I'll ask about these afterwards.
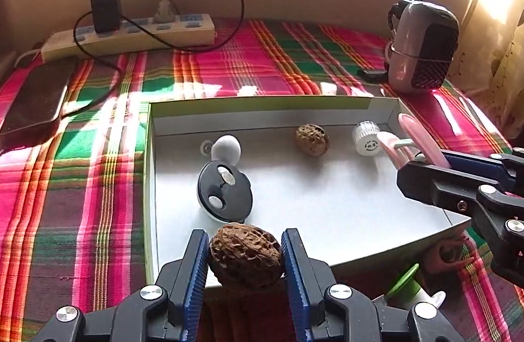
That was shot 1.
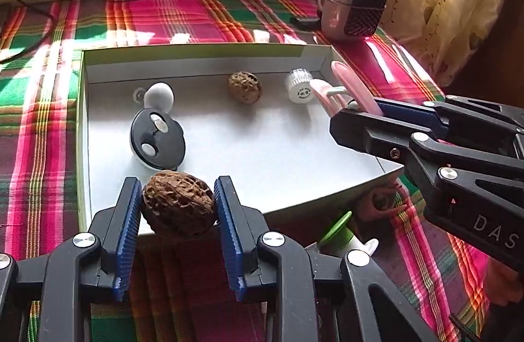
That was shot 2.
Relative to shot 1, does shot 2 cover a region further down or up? down
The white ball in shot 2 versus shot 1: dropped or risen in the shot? risen
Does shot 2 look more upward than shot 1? no
